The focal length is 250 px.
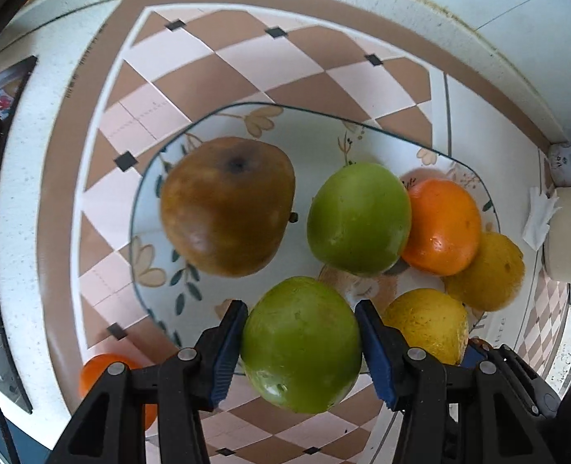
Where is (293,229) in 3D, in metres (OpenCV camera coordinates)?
(0.005, -0.002, 0.154)

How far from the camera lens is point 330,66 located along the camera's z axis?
160 mm

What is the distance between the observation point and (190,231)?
0.088 meters

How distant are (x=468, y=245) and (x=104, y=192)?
237 mm

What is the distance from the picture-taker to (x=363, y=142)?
0.471ft

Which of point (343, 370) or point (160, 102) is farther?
point (160, 102)

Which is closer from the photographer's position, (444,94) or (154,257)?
(154,257)

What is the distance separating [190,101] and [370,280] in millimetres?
175

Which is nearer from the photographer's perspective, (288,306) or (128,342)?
(288,306)

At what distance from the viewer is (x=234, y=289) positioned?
0.150 m

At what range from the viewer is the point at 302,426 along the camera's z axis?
0.172 metres

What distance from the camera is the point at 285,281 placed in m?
0.105

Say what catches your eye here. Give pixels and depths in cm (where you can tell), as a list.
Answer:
- checkered mat [257,66]: 15.1 cm
- floral plate [199,288]: 14.4 cm
- yellow orange [487,272]: 12.6 cm
- brown pear [228,210]: 8.6 cm
- green apple [360,218]: 10.6 cm
- white counter [22,189]

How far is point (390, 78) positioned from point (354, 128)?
0.282 feet

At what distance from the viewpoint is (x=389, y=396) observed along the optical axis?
0.063 m

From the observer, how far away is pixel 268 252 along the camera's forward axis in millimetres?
101

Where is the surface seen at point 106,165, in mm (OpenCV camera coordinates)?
(-124, -46, 138)

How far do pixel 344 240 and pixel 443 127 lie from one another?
166 mm
